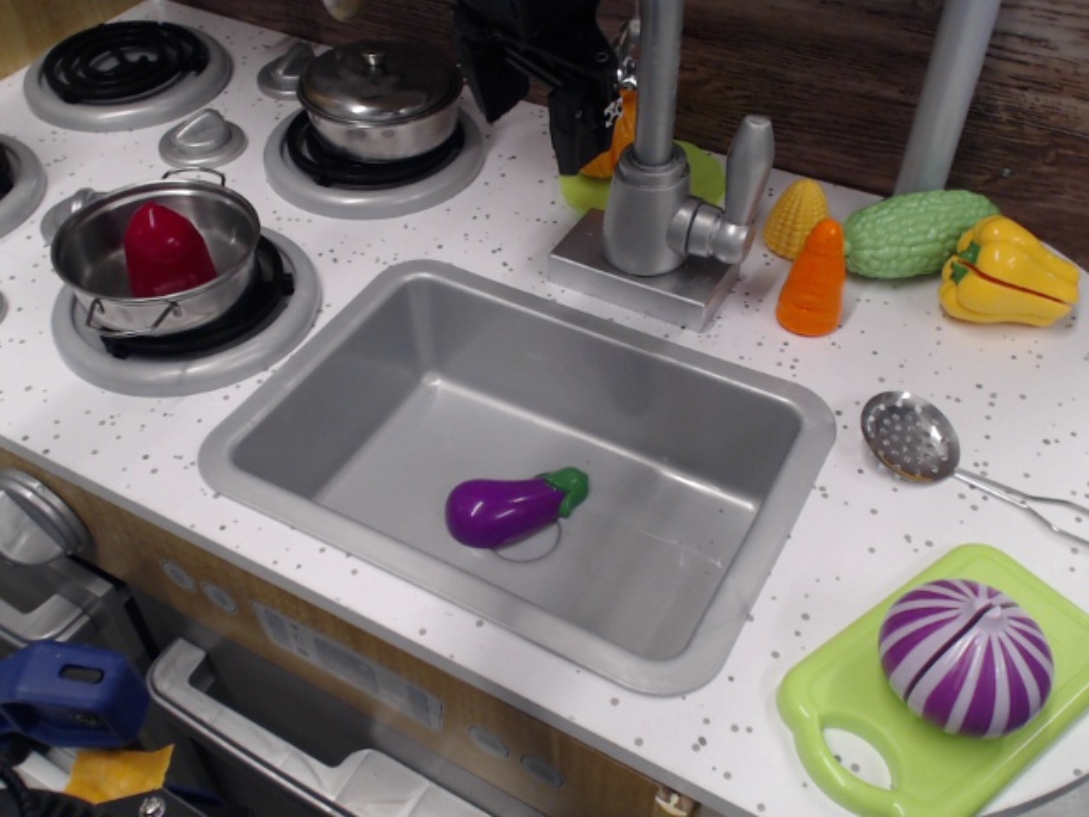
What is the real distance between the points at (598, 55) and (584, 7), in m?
0.031
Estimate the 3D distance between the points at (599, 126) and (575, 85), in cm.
3.7
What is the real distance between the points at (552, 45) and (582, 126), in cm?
3.6
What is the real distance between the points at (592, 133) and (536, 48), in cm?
5.2
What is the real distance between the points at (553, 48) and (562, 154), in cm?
5.1
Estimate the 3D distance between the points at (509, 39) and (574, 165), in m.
0.061
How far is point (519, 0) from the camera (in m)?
0.409
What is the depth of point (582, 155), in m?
0.467
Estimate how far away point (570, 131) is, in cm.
43.8
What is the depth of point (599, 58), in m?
0.414
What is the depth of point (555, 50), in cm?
42.0
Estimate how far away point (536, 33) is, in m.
0.424
